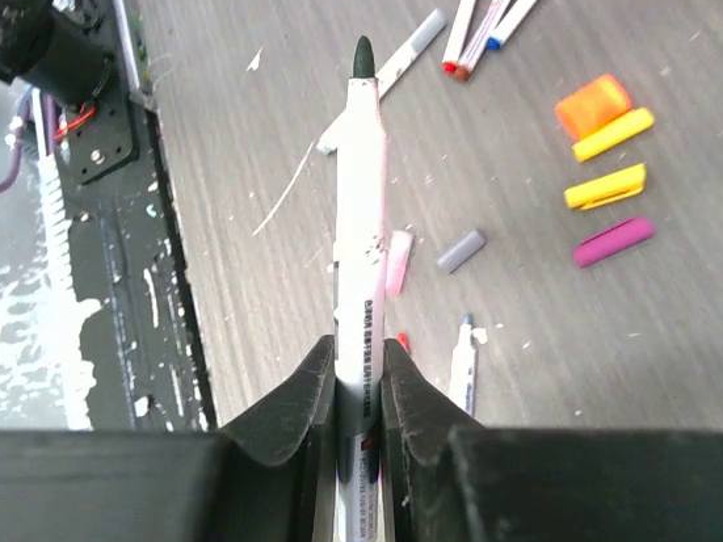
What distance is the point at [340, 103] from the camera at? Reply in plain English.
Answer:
The z-distance from the camera to the point at [340, 103] is 15 in.
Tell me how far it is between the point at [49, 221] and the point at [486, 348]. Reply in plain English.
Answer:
A straight line from the point at [49, 221] to the point at [486, 348] would be 16 in long.
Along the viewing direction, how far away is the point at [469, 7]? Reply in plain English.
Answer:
The point at [469, 7] has a depth from the camera of 14 in.
